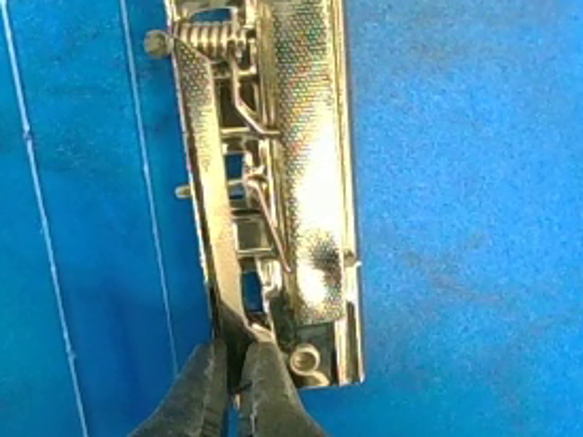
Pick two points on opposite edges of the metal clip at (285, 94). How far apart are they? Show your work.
Physical size ≈ 2.7 cm
Opposite edges: (178, 100), (345, 91)
Size in the image = √((345 − 178)² + (100 − 91)²) = 167 px
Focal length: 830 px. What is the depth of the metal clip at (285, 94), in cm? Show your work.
Depth = focal length × physical size ÷ size in the image = 830 × 2.7 ÷ 167 = 13.4 cm
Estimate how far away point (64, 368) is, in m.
0.151
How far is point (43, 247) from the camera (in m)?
0.143
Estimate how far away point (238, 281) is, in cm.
14.4
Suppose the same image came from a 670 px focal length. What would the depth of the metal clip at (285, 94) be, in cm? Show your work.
Depth = focal length × physical size ÷ size in the image = 670 × 2.7 ÷ 167 = 10.8 cm
